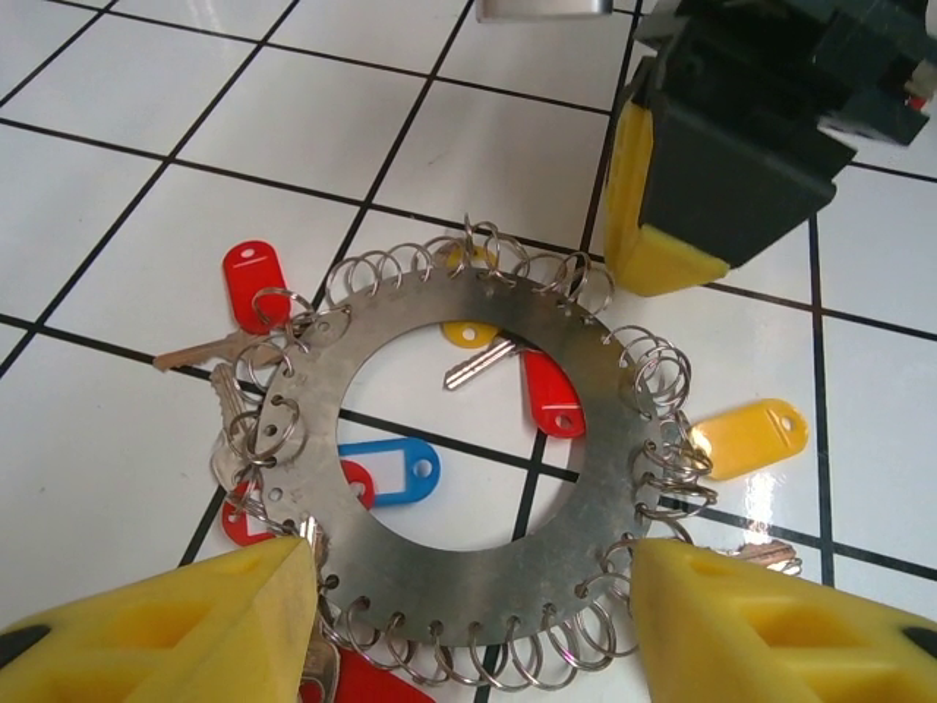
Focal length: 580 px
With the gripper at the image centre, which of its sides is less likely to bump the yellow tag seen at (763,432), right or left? left
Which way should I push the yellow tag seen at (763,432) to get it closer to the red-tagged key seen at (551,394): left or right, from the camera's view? left
